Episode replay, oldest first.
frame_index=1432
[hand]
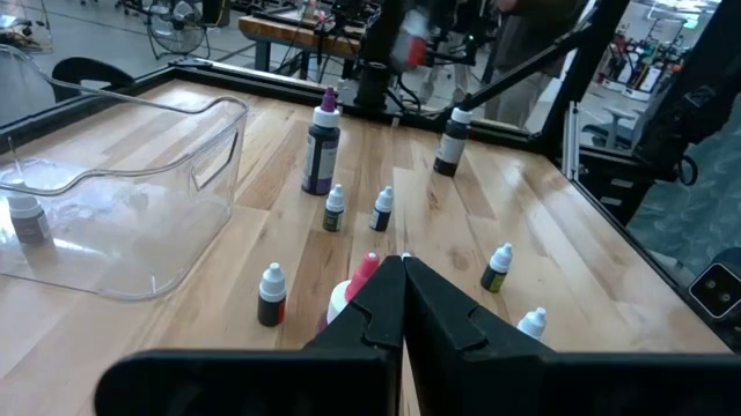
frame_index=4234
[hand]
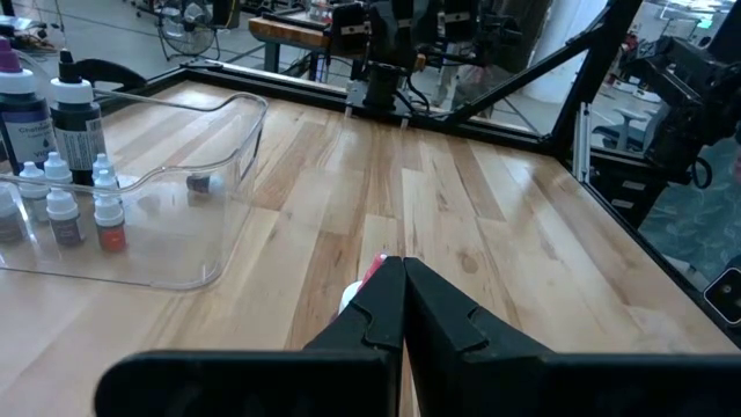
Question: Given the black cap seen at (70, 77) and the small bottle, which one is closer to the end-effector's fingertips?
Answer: small bottle

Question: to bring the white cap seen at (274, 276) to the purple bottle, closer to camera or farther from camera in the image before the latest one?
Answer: farther

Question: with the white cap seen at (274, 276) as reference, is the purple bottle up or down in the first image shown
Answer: up

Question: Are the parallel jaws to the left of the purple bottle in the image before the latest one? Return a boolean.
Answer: False

